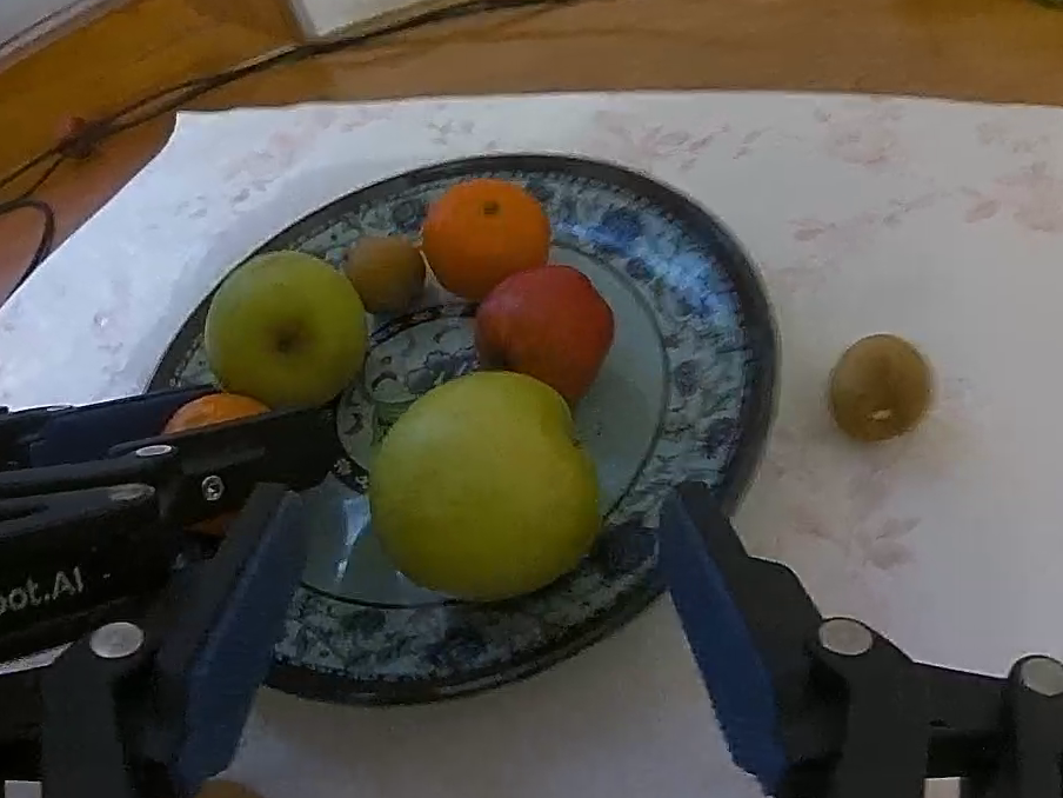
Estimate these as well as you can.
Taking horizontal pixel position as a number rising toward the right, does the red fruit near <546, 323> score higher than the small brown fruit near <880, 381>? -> no
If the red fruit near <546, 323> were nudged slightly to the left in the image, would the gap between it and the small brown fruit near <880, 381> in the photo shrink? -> no
